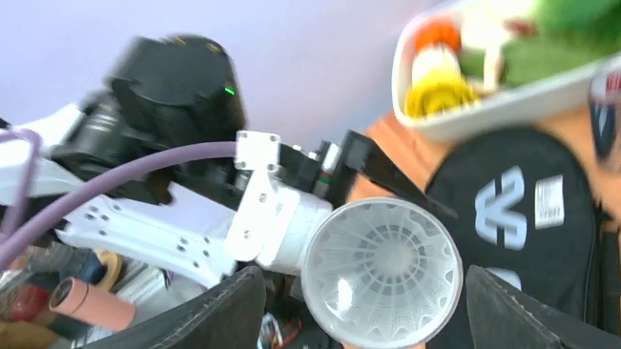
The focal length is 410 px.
<question>Which way to the blue-silver drink can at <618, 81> from the tool tip, left or right?</question>
<answer>Right</answer>
<question>Which way to the tube at <14, 214> from the tool tip, left or right?</question>
<answer>Left</answer>
<question>If we only count the gripper's forward direction, how far is the tube at <14, 214> from the fingertips? No need to be exact.</question>
<answer>Approximately 19 centimetres</answer>
<question>Estimate how much forward motion is left before the fingertips draw even with the blue-silver drink can. No need to be exact.</question>
<answer>Approximately 30 centimetres</answer>
